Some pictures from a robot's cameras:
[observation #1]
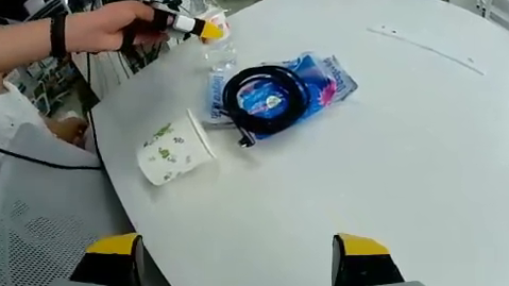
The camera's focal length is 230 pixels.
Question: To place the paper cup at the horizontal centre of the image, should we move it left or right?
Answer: right

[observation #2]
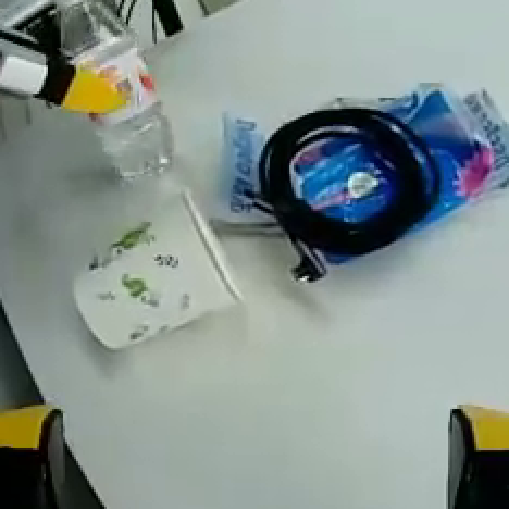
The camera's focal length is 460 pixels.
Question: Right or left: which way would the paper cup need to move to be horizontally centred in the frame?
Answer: right

